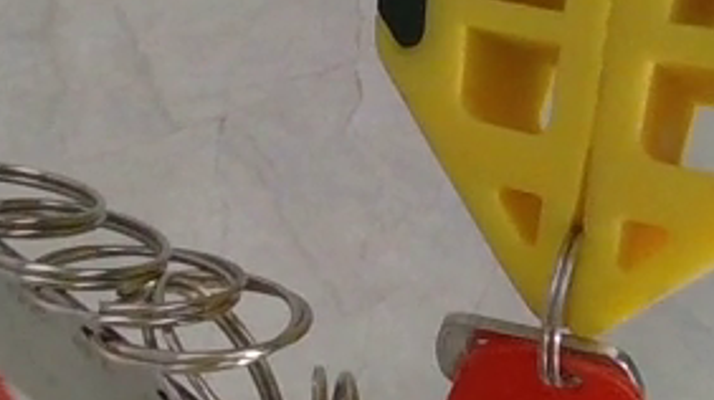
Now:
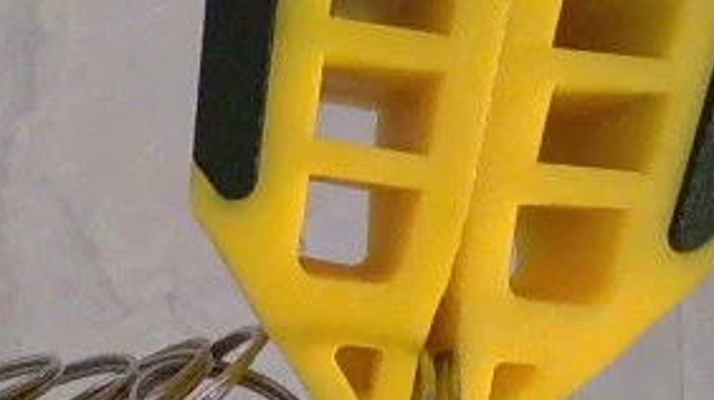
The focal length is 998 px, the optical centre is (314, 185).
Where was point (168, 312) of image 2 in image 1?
[216, 134]
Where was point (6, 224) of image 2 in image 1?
[60, 27]
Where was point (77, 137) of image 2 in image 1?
out of view
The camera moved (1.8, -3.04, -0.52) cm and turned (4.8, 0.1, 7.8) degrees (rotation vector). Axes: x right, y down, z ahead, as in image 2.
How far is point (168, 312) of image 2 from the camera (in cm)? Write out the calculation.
In image 1: (216, 134)
Lens distortion: small
Corrected for the turn = (216, 134) rotated by (-4.8, -0.1, -7.8) degrees = (214, 231)
Disparity in y = 231 − 312 = -81 px
Pixels from centre = 231 − 185 = 46 px
Depth = (focal length × move down − pixels from centre × move ahead) ÷ disparity = (998 × (-3.04) − 46 × (-0.52)) ÷ (-81) = (-3033.92 − (-23.92)) ÷ (-81) = -3010 ÷ (-81) = 37.2 cm
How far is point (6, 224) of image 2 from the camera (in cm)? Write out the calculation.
In image 1: (60, 27)
Lens distortion: small
Corrected for the turn = (60, 27) rotated by (-4.8, -0.1, -7.8) degrees = (47, 147)
Disparity in y = 147 − 224 = -77 px
Pixels from centre = 147 − 185 = -38 px
Depth = (focal length × move down − pixels from centre × move ahead) ÷ disparity = (998 × (-3.04) − (-38) × (-0.52)) ÷ (-77) = (-3033.92 − 19.76) ÷ (-77) = -3053.68 ÷ (-77) = 39.7 cm
